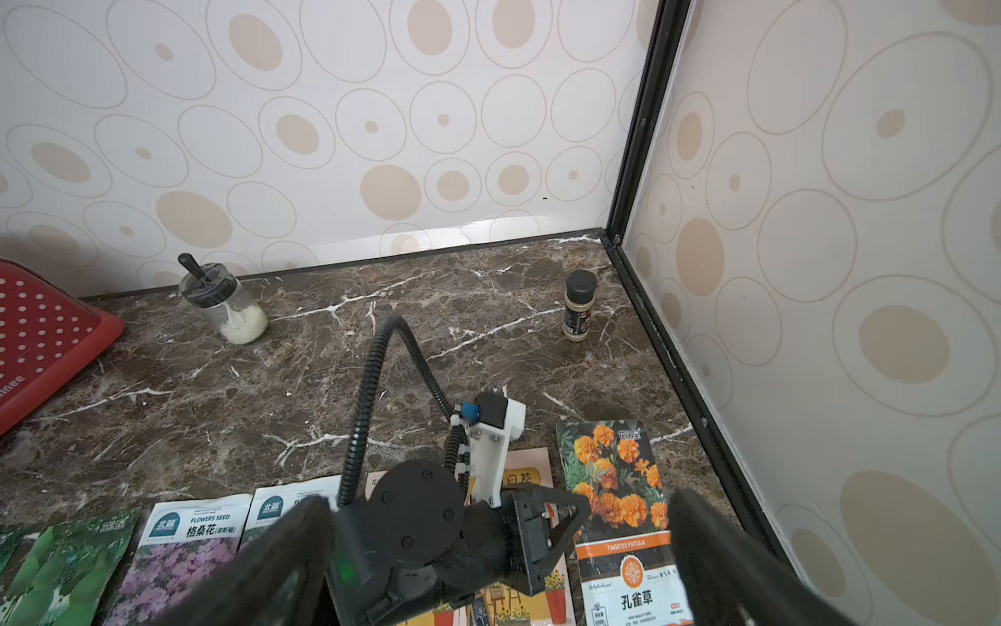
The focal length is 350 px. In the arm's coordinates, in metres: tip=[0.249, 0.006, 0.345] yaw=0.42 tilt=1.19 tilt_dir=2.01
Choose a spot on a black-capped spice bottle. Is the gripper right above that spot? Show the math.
Black-capped spice bottle: pixel (582, 281)
Spot straight below the gripper: (516, 606)
Gap right in the image: about 0.098 m
Gap up in the image: about 0.312 m
Image right, in the arm's axes = (cos(yaw), sin(yaw)) = (cos(0.42), sin(0.42)) = (0.913, 0.408)
Image up, in the arm's axes = (-sin(yaw), cos(yaw)) = (-0.408, 0.913)
Move = gap right * image right + gap up * image up = 0.098 * (0.913, 0.408) + 0.312 * (-0.408, 0.913) = (-0.038, 0.325) m
Target = tip + move = (0.249, 0.006) + (-0.038, 0.325) = (0.211, 0.331) m
Distance to move = sqrt((-0.038)^2 + 0.325^2) = 0.327 m
Lined up (within 0.02 m)? 0.327 >= 0.02, so no
